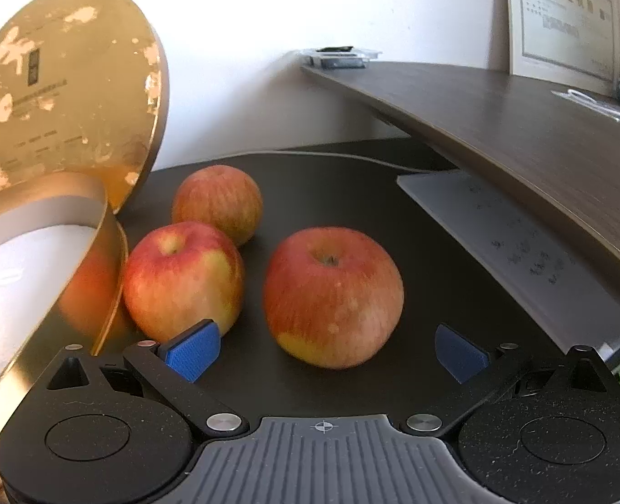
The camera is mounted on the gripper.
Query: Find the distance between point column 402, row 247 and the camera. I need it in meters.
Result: around 0.287 m
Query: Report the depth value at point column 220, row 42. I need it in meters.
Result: around 0.389 m
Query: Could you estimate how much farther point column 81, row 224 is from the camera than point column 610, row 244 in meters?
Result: around 0.241 m
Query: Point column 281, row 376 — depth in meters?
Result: around 0.191 m
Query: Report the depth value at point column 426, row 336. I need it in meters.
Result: around 0.209 m
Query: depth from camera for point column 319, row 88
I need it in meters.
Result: around 0.457 m
